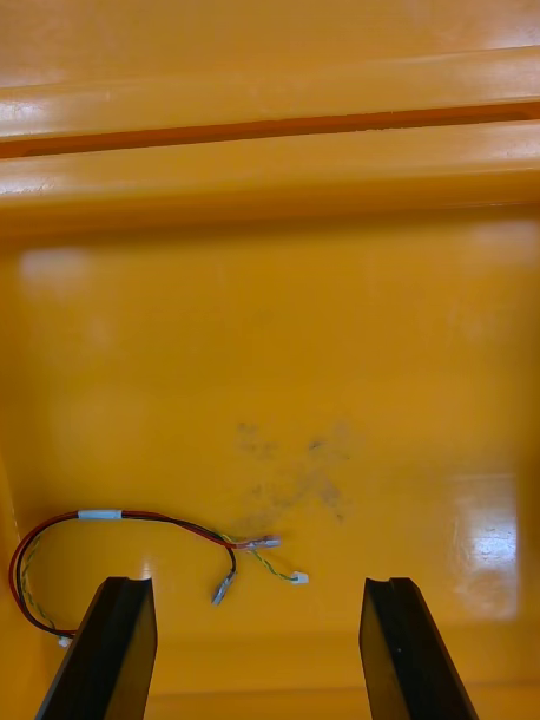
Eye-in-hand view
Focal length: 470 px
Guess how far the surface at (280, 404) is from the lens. 9.0 inches
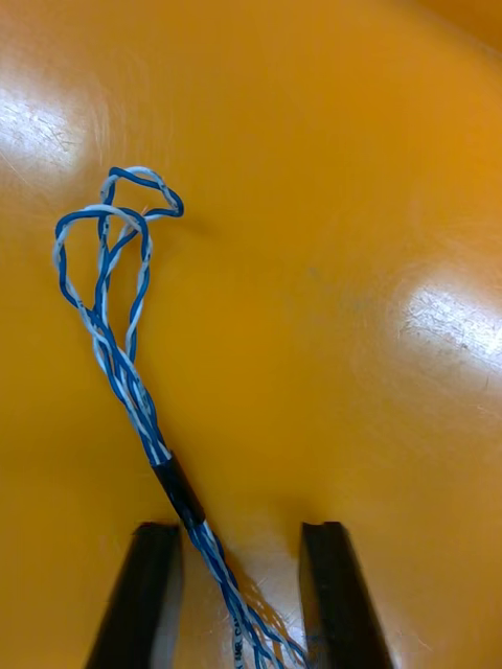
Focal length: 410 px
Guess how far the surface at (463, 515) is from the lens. 4.3 inches
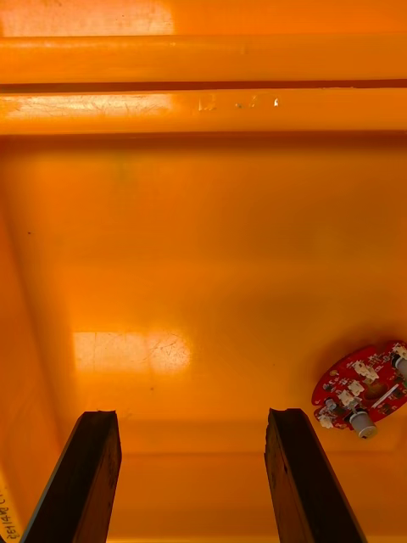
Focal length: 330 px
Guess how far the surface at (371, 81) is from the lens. 4.9 inches
